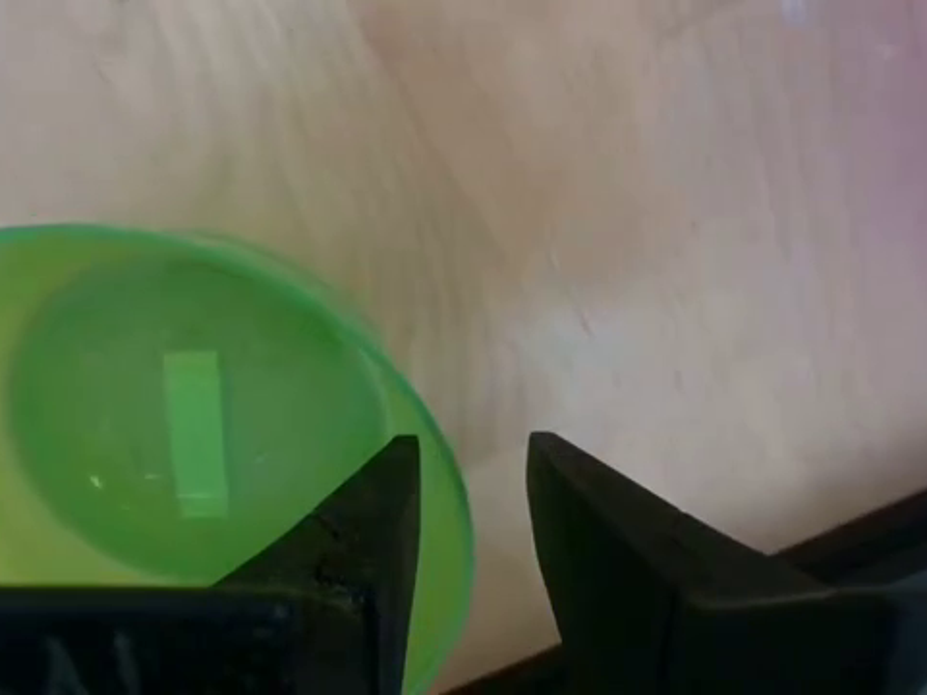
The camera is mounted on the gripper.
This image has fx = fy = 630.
remaining stroke from fingertips to the green bowl @ (138, 417) - 28 mm
the green bowl @ (138, 417) horizontal side vs hand - left
